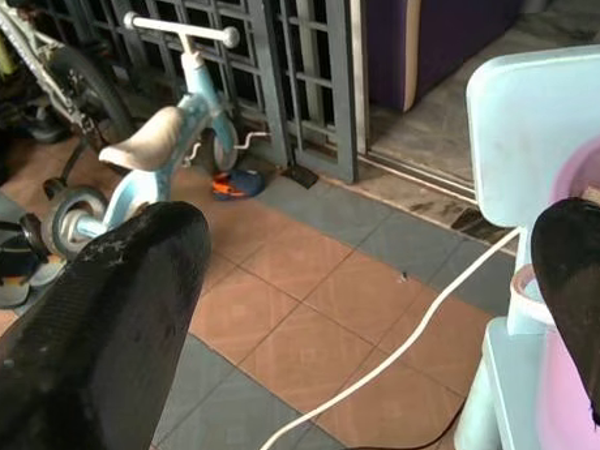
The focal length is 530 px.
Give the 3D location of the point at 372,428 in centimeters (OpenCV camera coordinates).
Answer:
(12.8, 35.8, 93.6)

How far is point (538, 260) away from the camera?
0.093m

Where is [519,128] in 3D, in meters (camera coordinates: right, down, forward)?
(0.224, -0.098, 0.517)

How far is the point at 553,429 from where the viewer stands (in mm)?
516

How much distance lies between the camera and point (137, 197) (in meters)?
1.266

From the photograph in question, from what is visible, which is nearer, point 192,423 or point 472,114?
point 472,114

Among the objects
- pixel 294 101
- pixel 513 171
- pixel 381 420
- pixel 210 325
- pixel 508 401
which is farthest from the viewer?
pixel 294 101

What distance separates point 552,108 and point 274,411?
0.727 m

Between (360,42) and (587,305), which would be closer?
(587,305)

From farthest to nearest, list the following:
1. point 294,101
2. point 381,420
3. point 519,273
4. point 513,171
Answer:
1. point 294,101
2. point 381,420
3. point 513,171
4. point 519,273

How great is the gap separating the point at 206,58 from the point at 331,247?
25.19 inches

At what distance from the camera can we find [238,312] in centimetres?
115.8

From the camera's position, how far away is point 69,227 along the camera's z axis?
1268 millimetres

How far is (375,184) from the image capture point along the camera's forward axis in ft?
4.602

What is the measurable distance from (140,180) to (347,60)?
1.792 feet

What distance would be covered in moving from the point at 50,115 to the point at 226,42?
82.0 centimetres

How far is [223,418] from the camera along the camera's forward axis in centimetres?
99.1

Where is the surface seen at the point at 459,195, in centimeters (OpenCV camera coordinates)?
(41.1, -7.6, 132.6)

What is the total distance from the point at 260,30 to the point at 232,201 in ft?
1.470

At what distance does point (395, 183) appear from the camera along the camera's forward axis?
1.395 metres

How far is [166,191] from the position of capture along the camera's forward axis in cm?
124.6

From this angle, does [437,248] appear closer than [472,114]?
No

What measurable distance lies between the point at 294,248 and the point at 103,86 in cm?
61.2
